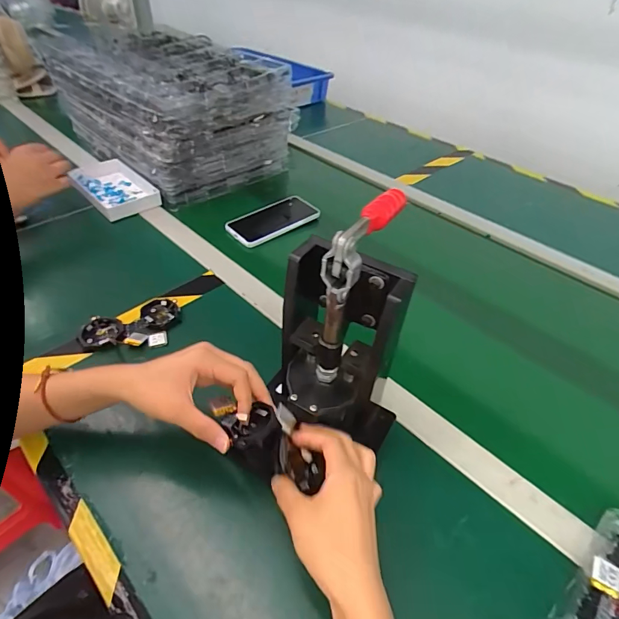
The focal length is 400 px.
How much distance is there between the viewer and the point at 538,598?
0.322 m

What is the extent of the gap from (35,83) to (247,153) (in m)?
0.772

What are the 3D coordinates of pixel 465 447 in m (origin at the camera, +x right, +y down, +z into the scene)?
(0.166, 0.147, 0.423)

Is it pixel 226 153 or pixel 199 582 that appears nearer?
pixel 199 582

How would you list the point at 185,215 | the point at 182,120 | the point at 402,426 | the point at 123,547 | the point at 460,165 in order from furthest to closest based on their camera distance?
the point at 460,165, the point at 185,215, the point at 182,120, the point at 402,426, the point at 123,547

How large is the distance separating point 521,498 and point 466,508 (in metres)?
0.060

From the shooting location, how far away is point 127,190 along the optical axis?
0.764 meters

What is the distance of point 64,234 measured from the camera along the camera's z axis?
0.666 m

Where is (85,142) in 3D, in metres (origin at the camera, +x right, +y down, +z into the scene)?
(-0.489, -0.366, 0.869)

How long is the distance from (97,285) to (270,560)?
51.0cm

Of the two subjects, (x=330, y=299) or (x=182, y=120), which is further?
(x=182, y=120)

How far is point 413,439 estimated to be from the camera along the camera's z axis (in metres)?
0.423

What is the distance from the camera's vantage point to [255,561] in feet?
1.113

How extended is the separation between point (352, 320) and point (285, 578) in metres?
0.223

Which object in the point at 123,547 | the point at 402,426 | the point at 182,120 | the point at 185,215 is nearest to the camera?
the point at 123,547

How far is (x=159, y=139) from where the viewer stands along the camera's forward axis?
26.60 inches

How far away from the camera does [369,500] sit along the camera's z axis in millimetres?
298

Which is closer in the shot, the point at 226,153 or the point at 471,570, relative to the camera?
the point at 471,570

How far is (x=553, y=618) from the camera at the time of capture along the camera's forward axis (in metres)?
0.311

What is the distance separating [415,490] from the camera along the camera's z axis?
1.268 feet

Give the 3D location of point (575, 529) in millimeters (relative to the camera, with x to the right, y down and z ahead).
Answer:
(246, 203, 367)

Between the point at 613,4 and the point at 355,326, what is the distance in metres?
1.350

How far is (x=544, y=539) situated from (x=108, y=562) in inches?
14.99
